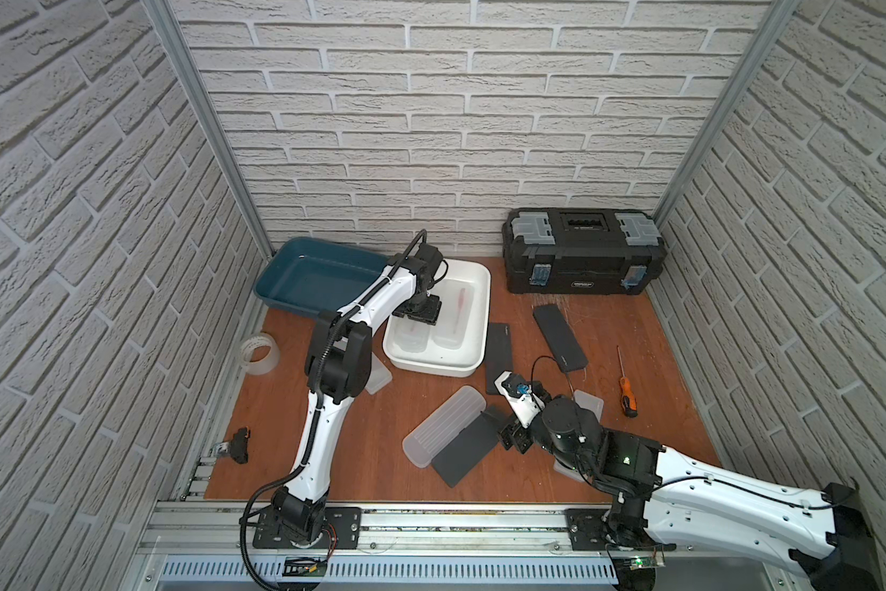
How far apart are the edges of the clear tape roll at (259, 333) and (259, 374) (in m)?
0.106
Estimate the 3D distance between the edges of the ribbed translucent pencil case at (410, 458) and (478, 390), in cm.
22.0
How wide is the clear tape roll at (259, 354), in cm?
11.9
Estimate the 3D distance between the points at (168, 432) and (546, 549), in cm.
79.9
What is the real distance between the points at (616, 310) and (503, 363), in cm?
39.0
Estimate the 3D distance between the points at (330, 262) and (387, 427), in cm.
55.7
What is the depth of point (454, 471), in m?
0.836
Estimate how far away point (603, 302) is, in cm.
112.6
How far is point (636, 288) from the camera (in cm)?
109.4
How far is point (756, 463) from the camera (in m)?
0.816
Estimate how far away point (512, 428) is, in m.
0.656
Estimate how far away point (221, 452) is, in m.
0.834
